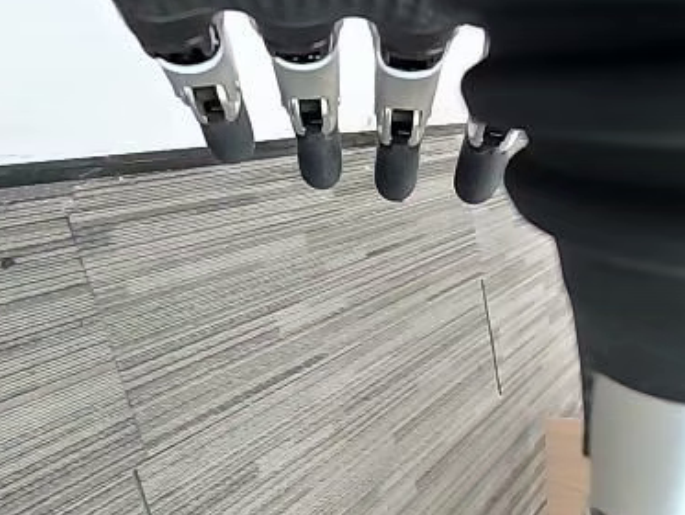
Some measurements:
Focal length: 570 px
Guess how far the spot at pixel <173, 81> is from the lens.
Answer:
136 millimetres
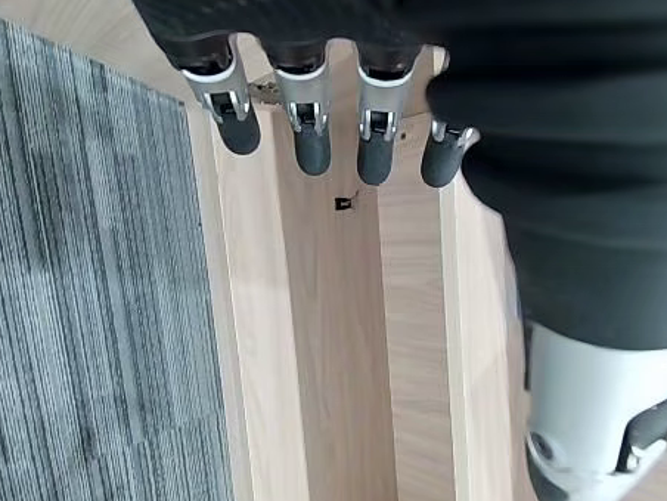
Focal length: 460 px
Guess how far the spot at pixel <230, 421> is from the lens.
Answer:
705 millimetres
